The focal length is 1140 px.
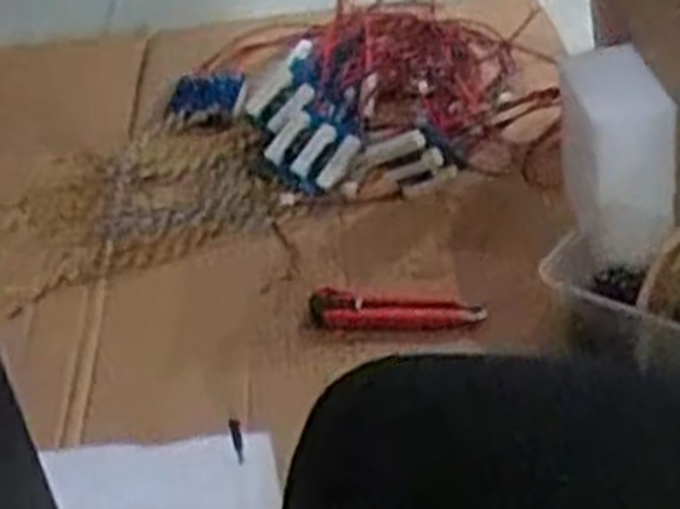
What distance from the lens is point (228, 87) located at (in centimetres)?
131.3

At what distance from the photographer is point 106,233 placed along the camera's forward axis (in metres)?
1.10

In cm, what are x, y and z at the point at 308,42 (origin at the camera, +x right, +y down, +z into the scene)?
(-3.6, -24.2, 129.6)

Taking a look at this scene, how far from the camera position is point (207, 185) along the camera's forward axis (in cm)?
115.7

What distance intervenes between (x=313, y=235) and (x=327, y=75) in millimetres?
194

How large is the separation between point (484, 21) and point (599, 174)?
36.6cm

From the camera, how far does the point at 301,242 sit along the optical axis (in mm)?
1098

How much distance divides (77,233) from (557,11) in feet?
2.02

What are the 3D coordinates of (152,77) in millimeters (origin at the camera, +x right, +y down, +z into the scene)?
(-244, -232, 1509)

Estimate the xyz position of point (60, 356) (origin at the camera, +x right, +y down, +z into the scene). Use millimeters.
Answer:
(-269, 98, 1143)

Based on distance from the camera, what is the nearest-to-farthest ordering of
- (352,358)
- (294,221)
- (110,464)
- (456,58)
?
(110,464), (352,358), (294,221), (456,58)

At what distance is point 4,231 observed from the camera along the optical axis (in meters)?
1.12

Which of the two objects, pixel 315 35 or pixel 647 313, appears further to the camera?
pixel 315 35

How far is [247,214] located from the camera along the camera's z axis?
1.09 m

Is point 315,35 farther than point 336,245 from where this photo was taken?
Yes

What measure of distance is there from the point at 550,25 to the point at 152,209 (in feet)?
1.73

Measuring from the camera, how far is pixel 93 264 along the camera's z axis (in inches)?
42.59

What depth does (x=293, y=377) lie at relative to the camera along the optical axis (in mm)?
970

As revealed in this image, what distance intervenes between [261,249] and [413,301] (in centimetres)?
19.3

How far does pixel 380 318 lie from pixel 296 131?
10.33 inches

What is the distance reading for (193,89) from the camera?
1.34 m

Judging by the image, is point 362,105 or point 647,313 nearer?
point 647,313

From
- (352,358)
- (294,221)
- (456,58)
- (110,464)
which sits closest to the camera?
(110,464)
